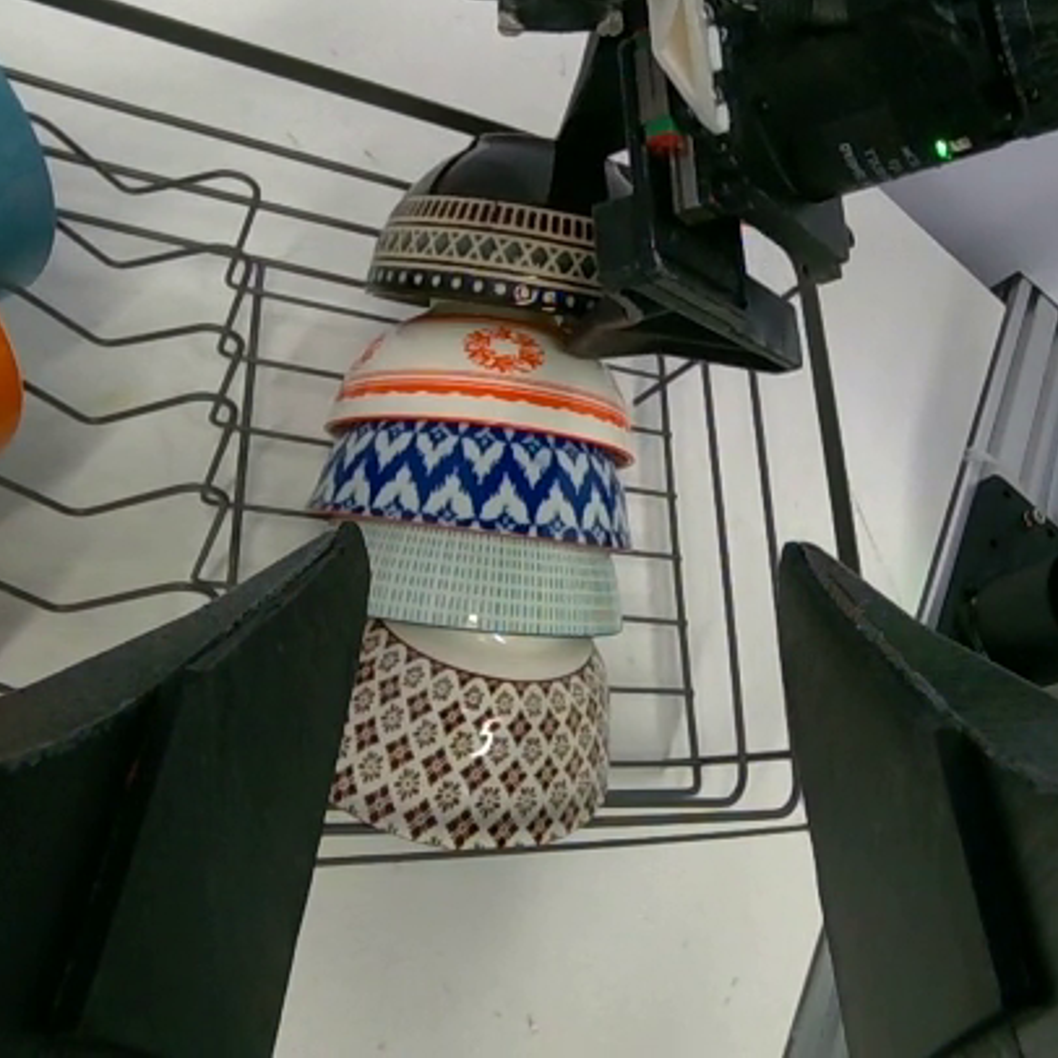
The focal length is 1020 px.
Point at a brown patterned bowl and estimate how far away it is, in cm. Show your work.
Location: (462, 759)
Endpoints: (463, 849), (483, 636)
Apparent size = √((483 − 463)² + (849 − 636)²) = 214 px
Actual size ≈ 6.2 cm
Depth = focal length × actual size ÷ apparent size = 1020 × 6.2 ÷ 214 = 29.6 cm
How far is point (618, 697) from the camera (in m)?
0.44
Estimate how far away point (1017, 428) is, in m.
0.67
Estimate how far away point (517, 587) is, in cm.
31.0
